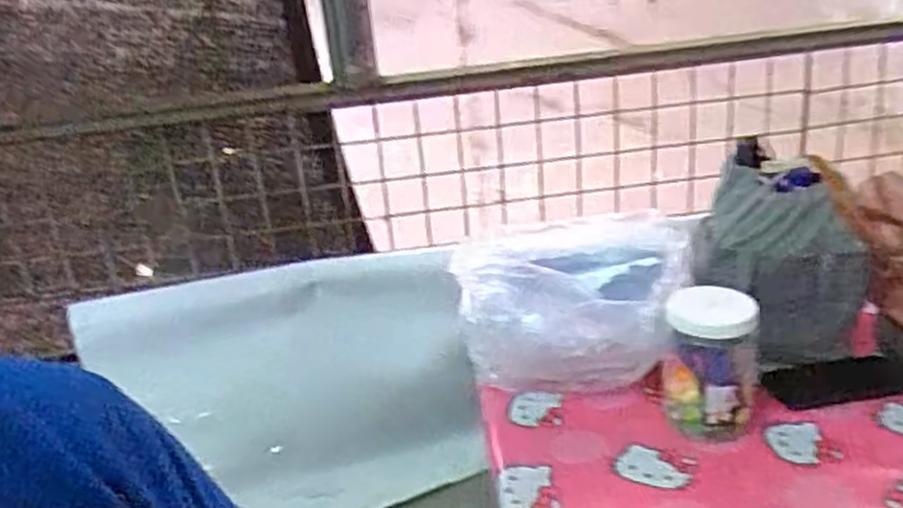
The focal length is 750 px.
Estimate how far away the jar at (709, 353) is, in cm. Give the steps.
Opposite edges: (710, 285), (708, 440)
Actual size ≈ 18.3 cm
Size in pixels = √((710 − 708)² + (440 − 285)²) = 155 px
Depth = focal length × actual size ÷ size in pixels = 750 × 18.3 ÷ 155 = 88.5 cm
